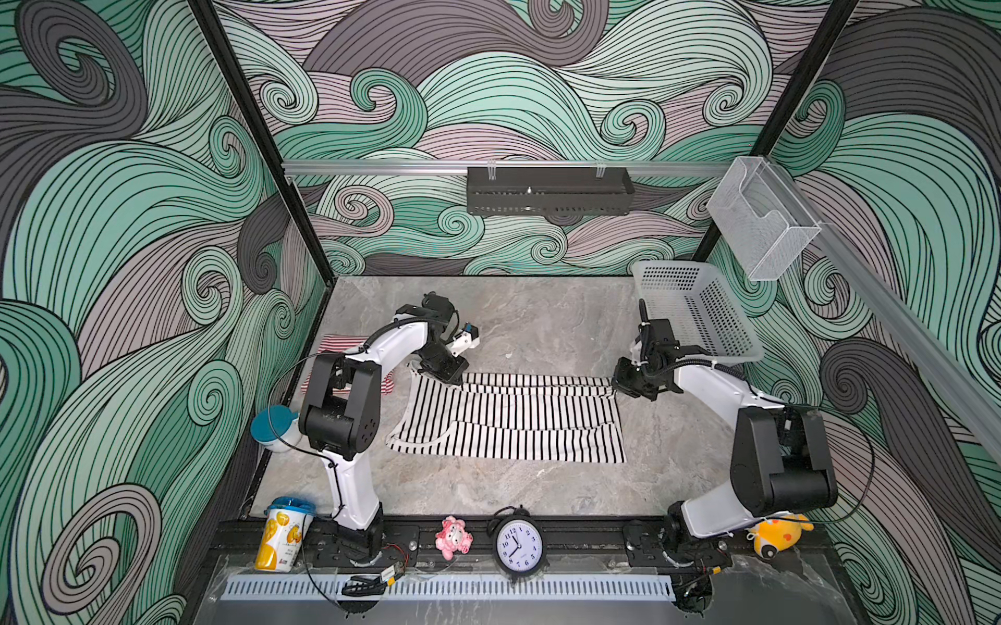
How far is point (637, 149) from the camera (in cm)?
95.2
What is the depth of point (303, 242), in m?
1.124
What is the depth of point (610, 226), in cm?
113.8
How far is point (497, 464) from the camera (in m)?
0.858
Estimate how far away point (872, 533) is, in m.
0.677
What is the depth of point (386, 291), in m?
1.197
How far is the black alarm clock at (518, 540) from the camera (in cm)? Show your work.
Endpoints: (494, 552), (543, 529)
Actual size ≈ 10.2 cm
Size in pixels = √((543 − 494)² + (552 − 529)²) = 54 px
Focal length ≈ 380 px
Depth = focal length × actual size / size in pixels = 380 × 10.2 / 54 = 71.8 cm
